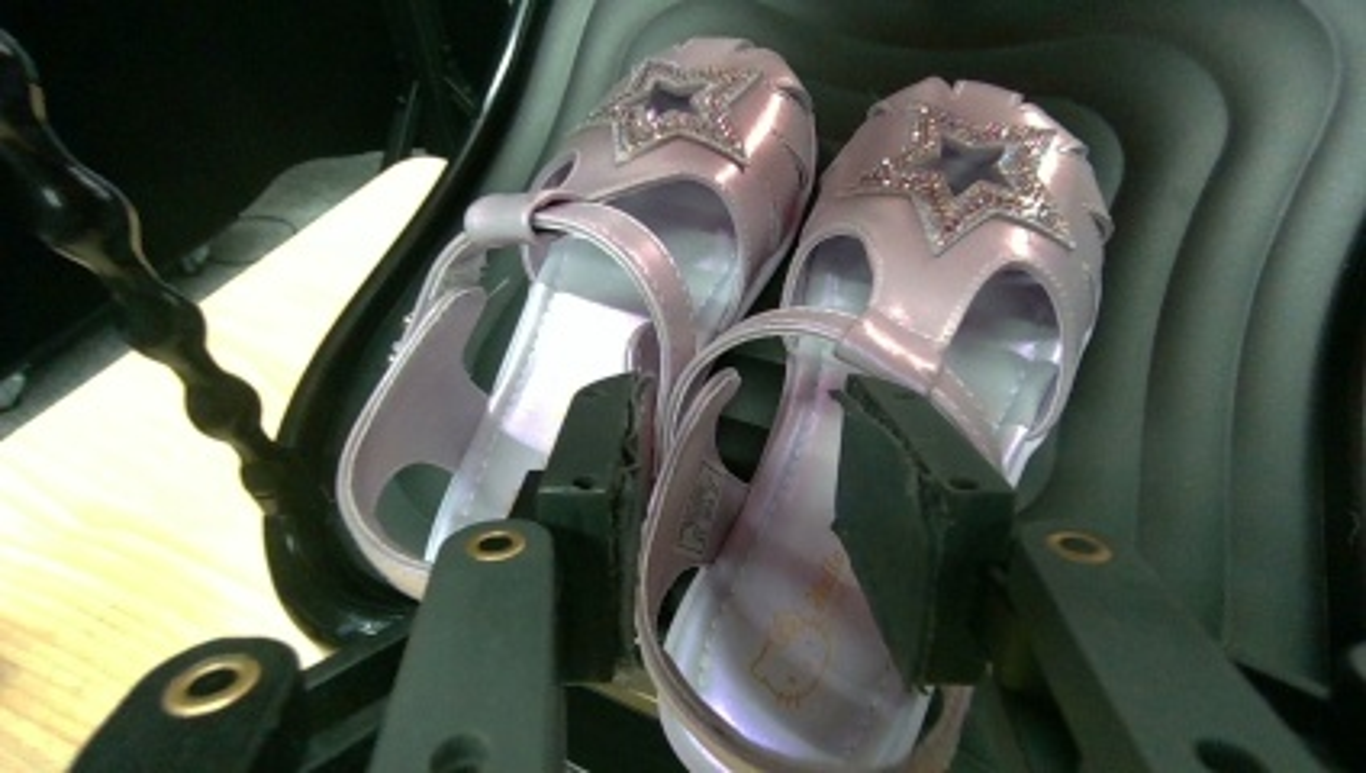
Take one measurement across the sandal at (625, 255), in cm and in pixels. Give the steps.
Real size ≈ 15.7 cm
Edges: (340, 496), (808, 102)
Apparent size = √((808 − 340)² + (496 − 102)²) = 612 px
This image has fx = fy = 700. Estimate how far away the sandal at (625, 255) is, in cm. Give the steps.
Depth = focal length × real size ÷ apparent size = 700 × 15.7 ÷ 612 = 18.0 cm
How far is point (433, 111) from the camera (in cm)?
144.6
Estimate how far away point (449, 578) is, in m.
0.067
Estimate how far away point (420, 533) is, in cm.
20.0
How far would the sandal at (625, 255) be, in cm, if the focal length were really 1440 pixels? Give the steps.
Depth = focal length × real size ÷ apparent size = 1440 × 15.7 ÷ 612 = 36.9 cm
